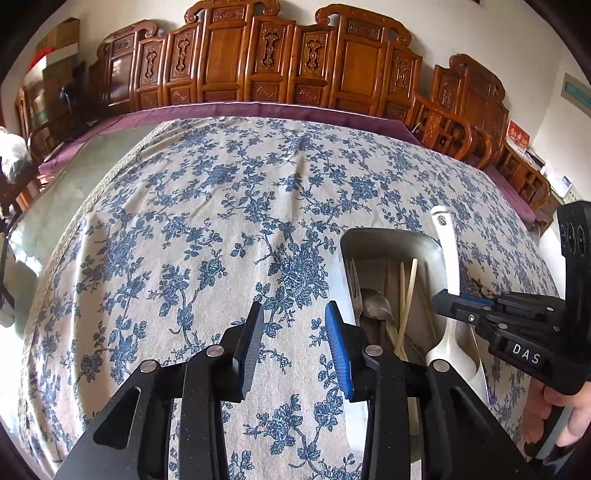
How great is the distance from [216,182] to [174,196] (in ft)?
0.22

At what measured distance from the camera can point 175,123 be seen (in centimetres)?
46.1

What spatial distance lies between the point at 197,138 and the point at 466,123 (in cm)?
88.8

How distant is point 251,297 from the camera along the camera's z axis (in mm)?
214

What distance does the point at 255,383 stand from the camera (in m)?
0.17

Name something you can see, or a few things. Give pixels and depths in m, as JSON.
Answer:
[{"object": "long white plastic ladle-like spoon", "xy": [449, 259], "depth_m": 0.152}, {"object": "blue-flowered cream tablecloth", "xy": [207, 229], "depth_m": 0.260}, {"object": "rectangular grey metal tray", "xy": [384, 240], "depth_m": 0.225}]

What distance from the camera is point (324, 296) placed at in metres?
0.22

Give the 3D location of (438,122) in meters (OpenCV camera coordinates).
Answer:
(0.632, -0.571, 0.734)

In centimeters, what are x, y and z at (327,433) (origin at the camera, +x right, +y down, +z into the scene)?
(2.7, 15.0, 14.2)

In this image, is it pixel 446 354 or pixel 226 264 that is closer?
pixel 446 354

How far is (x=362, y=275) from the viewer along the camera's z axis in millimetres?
240

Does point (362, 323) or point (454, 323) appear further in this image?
point (362, 323)

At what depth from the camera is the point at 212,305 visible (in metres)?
0.20

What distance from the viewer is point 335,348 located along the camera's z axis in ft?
0.29

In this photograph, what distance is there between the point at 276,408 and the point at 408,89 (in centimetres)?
140.3

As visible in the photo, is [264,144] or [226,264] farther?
[264,144]

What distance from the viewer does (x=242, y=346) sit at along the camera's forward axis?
0.08 m

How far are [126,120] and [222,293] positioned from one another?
1.27 meters
